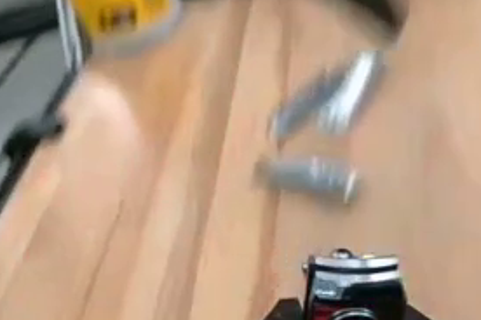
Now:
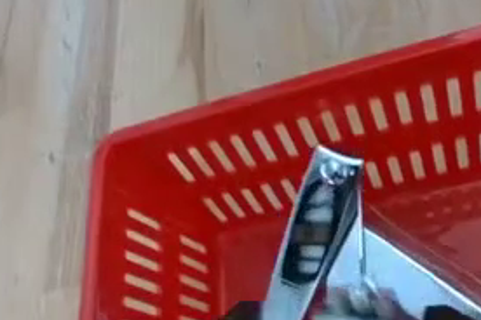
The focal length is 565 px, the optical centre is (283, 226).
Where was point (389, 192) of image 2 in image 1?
out of view
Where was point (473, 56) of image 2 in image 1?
out of view
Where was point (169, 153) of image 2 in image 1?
out of view
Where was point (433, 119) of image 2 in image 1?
out of view
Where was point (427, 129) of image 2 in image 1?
out of view
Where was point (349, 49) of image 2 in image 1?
out of view
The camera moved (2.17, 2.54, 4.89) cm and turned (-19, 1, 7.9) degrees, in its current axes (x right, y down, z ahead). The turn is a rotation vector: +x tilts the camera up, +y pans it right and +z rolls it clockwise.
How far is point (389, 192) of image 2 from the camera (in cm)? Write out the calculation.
Same point in image 1: out of view, so can't triangulate
Depth ~ 18.3 cm
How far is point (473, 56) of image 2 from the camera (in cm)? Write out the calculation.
Same point in image 1: out of view, so can't triangulate
Depth ~ 14.0 cm
